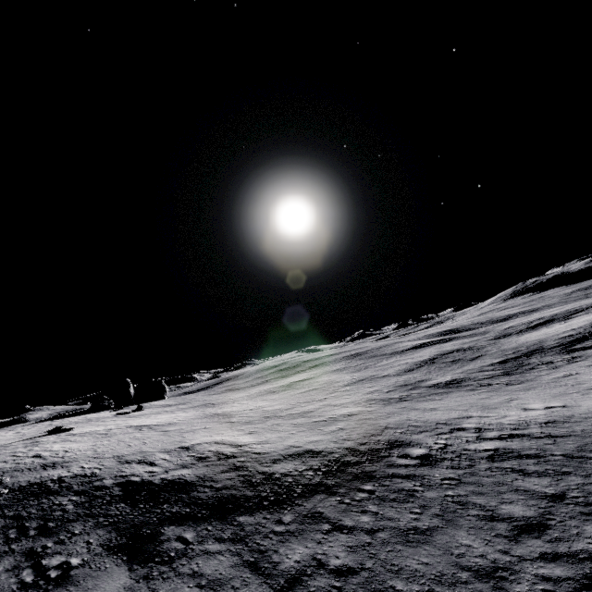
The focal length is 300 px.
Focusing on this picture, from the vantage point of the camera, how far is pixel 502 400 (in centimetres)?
2175

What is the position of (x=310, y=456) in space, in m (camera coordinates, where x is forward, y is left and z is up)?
(19.47, -0.94, -10.56)

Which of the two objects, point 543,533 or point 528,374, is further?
point 528,374

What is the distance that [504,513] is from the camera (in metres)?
10.7

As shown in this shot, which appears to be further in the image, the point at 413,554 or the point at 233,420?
the point at 233,420

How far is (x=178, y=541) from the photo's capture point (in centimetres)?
1305

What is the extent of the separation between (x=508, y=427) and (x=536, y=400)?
5230mm

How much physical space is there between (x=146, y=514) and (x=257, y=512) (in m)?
6.03

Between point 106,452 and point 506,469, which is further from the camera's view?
point 106,452

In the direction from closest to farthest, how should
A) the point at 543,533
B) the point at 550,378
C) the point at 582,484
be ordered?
the point at 543,533, the point at 582,484, the point at 550,378

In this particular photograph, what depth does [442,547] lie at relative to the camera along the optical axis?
9953 millimetres

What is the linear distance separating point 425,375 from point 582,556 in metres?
29.8

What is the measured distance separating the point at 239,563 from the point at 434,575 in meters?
6.93

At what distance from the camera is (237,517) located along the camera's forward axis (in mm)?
14195

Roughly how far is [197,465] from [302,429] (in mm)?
8854

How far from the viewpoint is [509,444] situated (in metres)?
15.2

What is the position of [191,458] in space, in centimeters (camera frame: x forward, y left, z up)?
(2202, 774, -1207)

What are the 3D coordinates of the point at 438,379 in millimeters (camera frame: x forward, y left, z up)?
(32938, -15903, -9315)

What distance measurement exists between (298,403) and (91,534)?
25.7 meters

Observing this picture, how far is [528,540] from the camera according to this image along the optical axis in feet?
30.9

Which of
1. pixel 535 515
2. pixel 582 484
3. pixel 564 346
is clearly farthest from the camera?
pixel 564 346

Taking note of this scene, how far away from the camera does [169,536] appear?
13.5 meters

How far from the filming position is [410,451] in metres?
17.1
